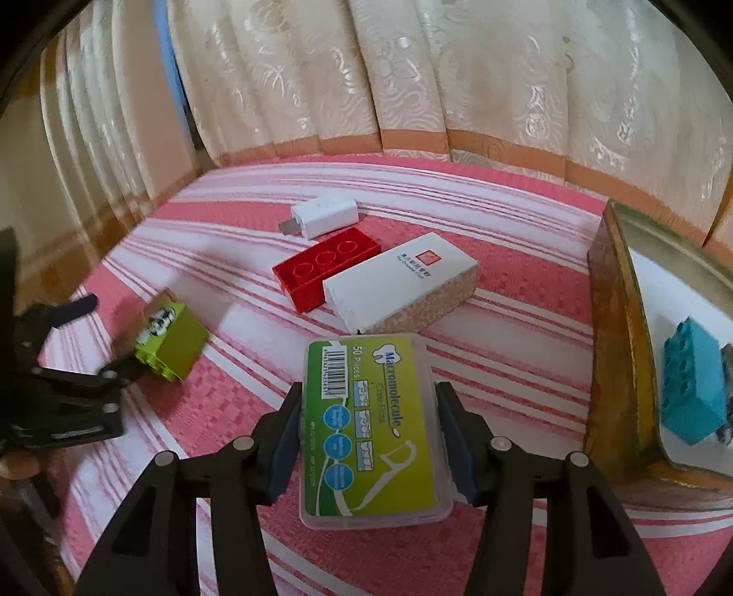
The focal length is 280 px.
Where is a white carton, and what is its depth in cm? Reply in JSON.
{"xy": [397, 280], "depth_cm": 14.2}
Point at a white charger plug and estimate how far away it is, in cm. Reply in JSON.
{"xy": [326, 216], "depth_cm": 20.8}
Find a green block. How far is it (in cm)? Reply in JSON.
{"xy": [170, 343], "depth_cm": 13.5}
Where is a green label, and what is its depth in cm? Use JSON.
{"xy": [366, 425], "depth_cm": 9.3}
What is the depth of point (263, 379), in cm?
14.2
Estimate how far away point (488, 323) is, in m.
0.148
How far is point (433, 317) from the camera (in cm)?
14.9
